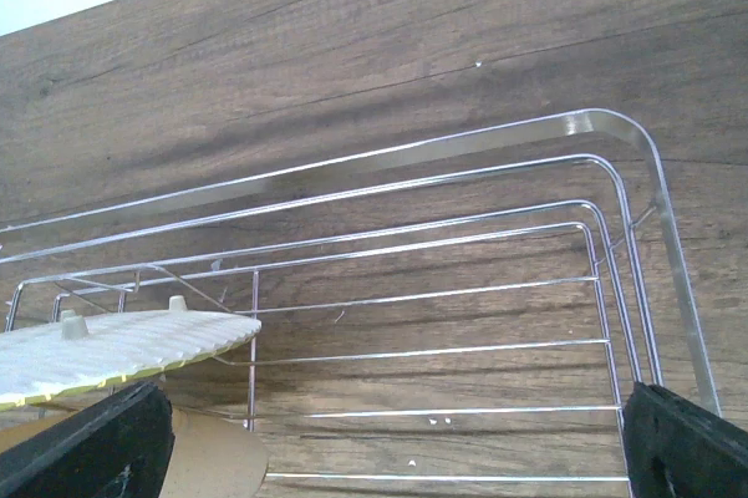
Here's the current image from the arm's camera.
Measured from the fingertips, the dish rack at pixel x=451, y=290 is one hundred ninety-two millimetres away.
